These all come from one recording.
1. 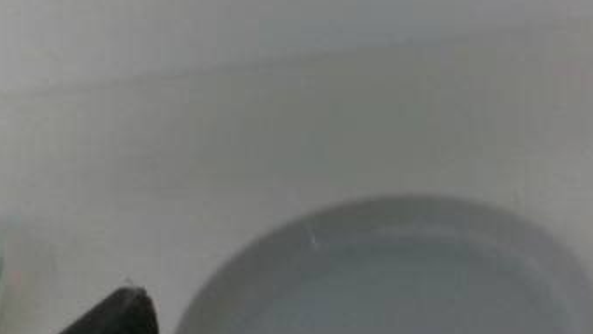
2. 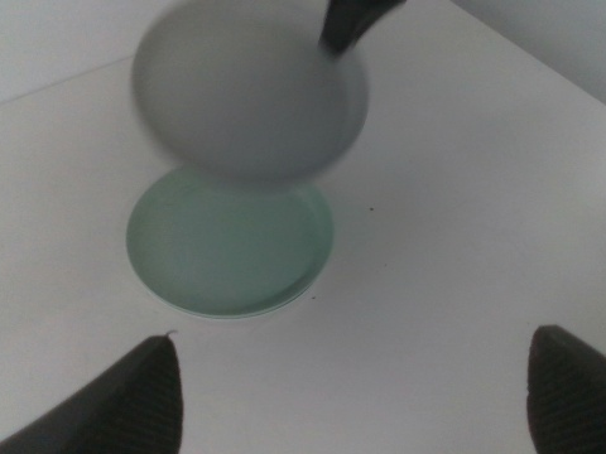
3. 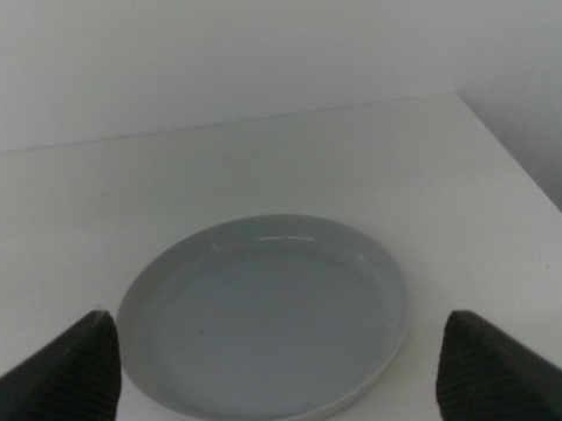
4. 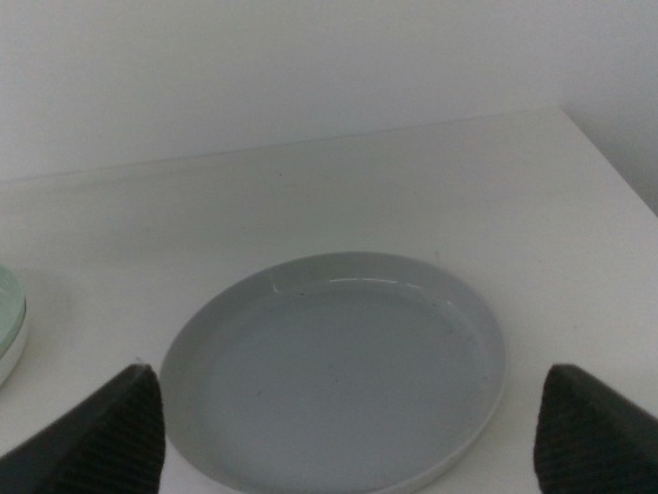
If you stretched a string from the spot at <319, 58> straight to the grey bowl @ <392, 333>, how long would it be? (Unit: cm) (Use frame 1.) About 32.9 cm.
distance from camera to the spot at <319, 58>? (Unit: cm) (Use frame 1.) About 63.8 cm.
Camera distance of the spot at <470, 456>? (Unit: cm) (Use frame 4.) About 28.7 cm.
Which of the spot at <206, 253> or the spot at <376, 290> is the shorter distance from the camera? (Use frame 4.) The spot at <376, 290>.
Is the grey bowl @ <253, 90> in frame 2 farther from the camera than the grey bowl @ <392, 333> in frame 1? Yes.
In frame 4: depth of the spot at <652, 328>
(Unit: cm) About 34.6 cm.
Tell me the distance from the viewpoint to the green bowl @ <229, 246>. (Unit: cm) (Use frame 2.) About 53.5 cm.
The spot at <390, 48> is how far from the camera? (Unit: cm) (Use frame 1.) About 63.1 cm.
